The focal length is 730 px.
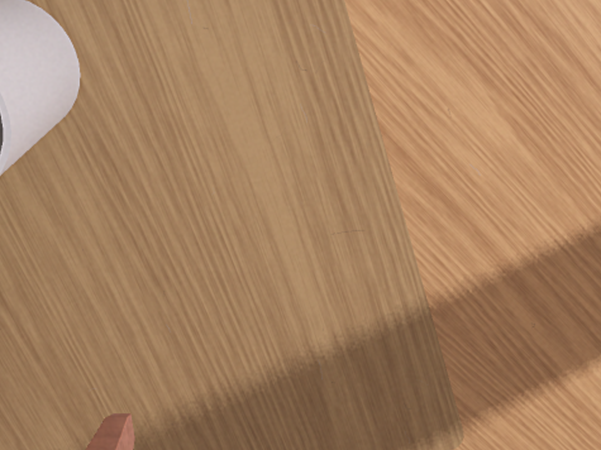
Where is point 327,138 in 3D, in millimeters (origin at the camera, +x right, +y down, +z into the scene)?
(13, -44, 372)

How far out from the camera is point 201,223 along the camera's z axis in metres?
0.393

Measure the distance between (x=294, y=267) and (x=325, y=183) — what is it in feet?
0.171

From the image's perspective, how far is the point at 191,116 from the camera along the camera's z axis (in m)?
0.369

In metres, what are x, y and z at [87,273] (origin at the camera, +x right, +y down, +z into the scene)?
(-0.117, 0.027, 0.407)

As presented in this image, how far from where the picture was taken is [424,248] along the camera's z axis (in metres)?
0.397

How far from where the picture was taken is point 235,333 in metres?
0.422

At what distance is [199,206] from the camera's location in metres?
0.389

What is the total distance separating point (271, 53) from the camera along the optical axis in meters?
0.354

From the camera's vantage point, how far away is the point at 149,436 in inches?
17.91

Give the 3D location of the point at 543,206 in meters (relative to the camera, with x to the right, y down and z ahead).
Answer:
(0.129, -0.010, 0.385)

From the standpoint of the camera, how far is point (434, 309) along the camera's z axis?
413 millimetres

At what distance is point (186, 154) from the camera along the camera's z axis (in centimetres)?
37.7
